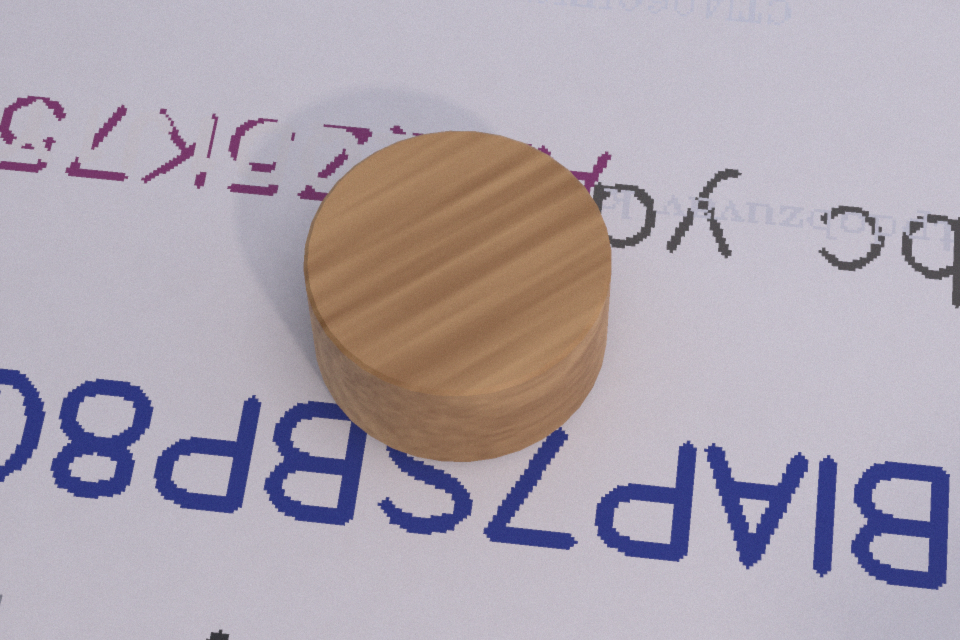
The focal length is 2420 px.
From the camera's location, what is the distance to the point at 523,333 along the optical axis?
0.425m

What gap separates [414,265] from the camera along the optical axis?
43.2 cm

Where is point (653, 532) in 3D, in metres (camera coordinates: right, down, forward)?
(0.031, 0.038, 0.436)

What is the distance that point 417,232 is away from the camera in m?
0.435

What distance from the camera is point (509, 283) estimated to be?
1.410ft

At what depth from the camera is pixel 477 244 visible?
43.4cm

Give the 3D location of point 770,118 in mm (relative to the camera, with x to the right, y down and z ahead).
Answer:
(57, -40, 480)

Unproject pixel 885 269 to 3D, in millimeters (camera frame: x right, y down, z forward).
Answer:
(77, -10, 462)

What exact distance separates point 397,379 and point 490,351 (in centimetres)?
1.7

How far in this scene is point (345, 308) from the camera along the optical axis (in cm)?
42.8

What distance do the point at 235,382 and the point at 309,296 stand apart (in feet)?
0.104

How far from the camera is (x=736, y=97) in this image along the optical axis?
1.582 ft

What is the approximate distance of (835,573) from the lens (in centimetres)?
43.2

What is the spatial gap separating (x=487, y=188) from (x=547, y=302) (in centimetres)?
2.6

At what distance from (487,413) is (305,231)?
6.4 centimetres

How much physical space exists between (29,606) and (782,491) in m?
0.137

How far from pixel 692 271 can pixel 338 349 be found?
3.02 inches

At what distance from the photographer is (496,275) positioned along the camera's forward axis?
1.413 feet
